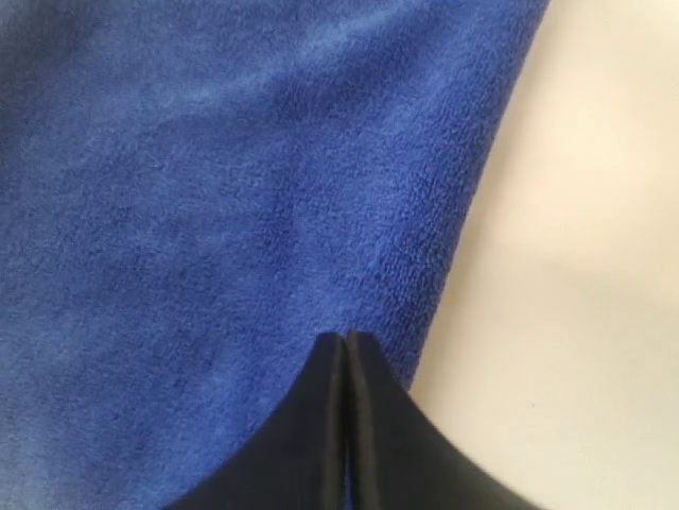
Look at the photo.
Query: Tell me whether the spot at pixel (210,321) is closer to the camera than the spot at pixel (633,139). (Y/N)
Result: Y.
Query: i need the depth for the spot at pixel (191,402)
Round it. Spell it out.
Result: Thirteen centimetres.
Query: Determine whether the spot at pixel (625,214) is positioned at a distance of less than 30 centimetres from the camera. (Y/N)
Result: Y.
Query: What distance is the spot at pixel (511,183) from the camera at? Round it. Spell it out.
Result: Seventeen centimetres.
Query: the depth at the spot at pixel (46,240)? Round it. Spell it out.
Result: Fourteen centimetres.
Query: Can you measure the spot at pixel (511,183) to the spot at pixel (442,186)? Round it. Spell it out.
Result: Four centimetres.
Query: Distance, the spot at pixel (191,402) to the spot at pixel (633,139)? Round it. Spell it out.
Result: Fifteen centimetres.
